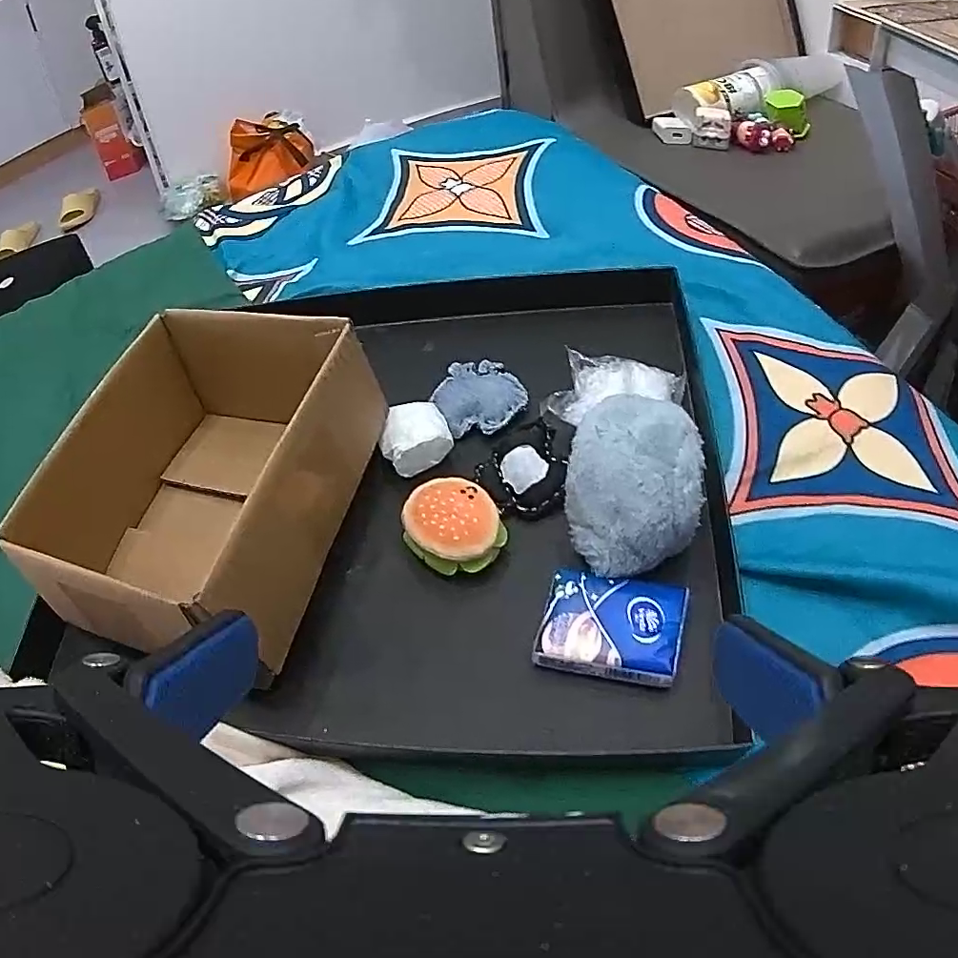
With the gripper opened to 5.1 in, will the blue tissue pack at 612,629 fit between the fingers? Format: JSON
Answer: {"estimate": true}
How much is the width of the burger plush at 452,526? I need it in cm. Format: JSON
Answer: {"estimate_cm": 5.4}
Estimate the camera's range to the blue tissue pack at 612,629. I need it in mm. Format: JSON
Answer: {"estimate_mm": 337}
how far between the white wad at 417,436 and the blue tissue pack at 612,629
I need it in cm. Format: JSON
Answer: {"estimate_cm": 16.8}
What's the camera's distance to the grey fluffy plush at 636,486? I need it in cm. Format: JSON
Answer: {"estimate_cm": 33.8}
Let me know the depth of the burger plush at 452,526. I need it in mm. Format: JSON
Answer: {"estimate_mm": 378}
